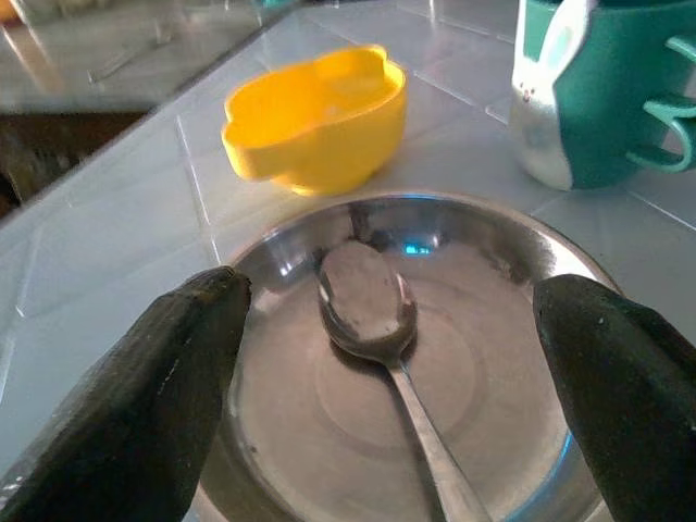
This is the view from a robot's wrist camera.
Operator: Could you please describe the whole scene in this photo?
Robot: A round, shallow metal dish with a metal spoon in it sits on a pale tiled surface, between two dark gripper fingers. Behind it are a small yellow bowl-like container and a green cup with a pale design on its side.
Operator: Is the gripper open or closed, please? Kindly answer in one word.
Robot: Open
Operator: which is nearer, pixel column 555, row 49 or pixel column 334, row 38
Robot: Pixel column 555, row 49.
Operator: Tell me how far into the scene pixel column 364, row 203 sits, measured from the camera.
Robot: ~21 centimetres.
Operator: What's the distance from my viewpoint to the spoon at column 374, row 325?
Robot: ~18 centimetres.
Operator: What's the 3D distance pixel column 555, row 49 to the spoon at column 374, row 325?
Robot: ~15 centimetres.
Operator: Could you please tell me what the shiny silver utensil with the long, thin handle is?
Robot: A metal spoon
